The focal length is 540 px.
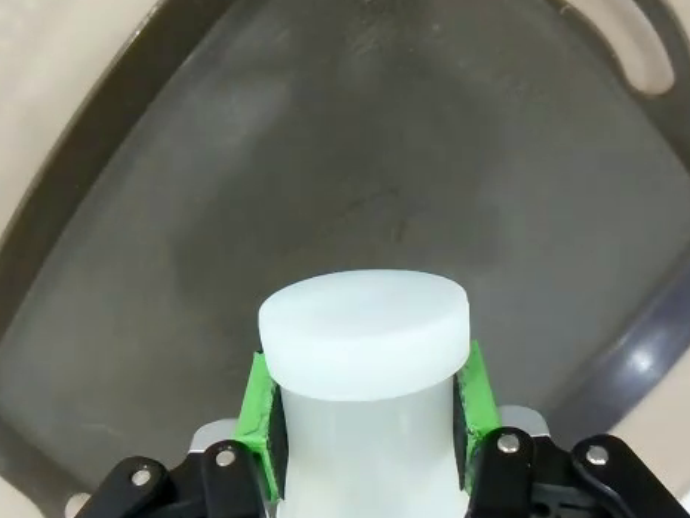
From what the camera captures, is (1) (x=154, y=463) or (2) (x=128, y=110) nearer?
(1) (x=154, y=463)

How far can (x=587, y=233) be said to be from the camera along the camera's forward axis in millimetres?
236

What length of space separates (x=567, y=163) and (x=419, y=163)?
0.226 ft

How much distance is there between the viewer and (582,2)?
0.662 ft

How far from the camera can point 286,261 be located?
238 mm

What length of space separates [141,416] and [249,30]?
7.76 inches

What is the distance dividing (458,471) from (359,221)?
130 mm

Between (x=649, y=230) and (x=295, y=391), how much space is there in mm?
204

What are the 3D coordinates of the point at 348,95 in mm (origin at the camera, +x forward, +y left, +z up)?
(218, -1, 68)

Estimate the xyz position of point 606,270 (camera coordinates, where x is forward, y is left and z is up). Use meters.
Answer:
(0.242, -0.128, -0.006)

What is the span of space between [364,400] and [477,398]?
0.03 meters

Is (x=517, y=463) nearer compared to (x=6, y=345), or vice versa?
(x=517, y=463)

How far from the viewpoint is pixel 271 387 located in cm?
12.9

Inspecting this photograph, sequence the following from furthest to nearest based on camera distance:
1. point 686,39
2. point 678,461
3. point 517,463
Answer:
point 678,461
point 686,39
point 517,463

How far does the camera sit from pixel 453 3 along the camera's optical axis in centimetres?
20.7

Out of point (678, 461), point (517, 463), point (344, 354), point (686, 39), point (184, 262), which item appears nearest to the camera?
point (517, 463)

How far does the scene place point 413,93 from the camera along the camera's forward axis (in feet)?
0.71

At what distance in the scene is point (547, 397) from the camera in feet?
0.86

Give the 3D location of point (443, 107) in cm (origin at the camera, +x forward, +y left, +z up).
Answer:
(22.0, -4.2, 6.5)

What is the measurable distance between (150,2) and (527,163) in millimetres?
182

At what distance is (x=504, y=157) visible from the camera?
22.6cm

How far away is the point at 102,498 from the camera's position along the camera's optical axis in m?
0.09

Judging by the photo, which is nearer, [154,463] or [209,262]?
[154,463]
